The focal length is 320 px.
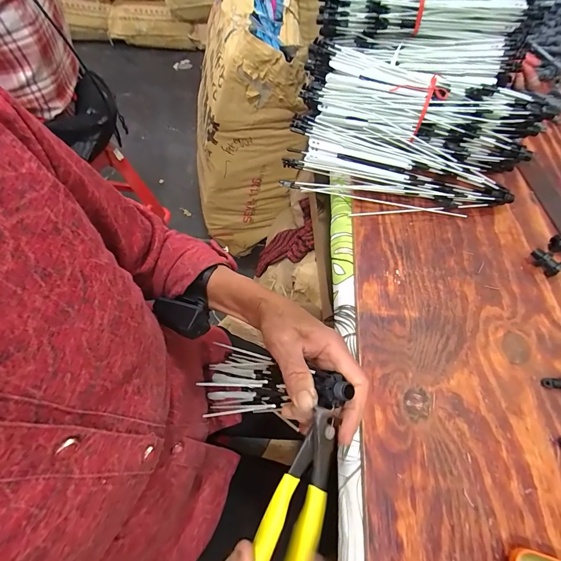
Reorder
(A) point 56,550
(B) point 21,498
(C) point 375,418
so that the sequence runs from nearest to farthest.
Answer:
1. (B) point 21,498
2. (A) point 56,550
3. (C) point 375,418

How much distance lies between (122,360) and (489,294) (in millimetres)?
405

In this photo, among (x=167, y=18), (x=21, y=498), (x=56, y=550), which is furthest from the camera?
(x=167, y=18)

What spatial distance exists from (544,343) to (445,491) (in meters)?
0.206

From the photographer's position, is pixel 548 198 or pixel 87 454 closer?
pixel 87 454

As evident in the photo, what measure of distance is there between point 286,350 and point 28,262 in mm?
186

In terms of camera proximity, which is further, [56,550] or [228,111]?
[228,111]

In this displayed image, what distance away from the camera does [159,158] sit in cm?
165.8

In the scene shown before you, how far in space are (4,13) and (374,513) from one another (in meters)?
0.938

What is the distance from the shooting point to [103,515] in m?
0.233

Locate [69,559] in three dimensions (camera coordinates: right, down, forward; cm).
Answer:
(-12.4, 16.4, 21.4)

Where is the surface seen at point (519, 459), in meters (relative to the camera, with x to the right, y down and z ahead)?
(0.234, 0.173, 0.321)

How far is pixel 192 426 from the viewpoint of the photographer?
16.06 inches

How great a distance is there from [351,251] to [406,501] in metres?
0.274

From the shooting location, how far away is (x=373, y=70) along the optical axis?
424 mm

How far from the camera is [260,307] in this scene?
340 mm

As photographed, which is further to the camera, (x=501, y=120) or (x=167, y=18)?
(x=167, y=18)

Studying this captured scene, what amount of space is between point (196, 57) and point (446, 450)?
253.1 cm

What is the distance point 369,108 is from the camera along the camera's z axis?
433mm

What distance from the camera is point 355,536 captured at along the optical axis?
31.2 cm

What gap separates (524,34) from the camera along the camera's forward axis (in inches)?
17.45

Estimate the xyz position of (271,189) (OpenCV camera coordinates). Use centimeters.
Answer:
(-2.7, -30.8, 105.6)

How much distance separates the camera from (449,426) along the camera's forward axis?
334 millimetres
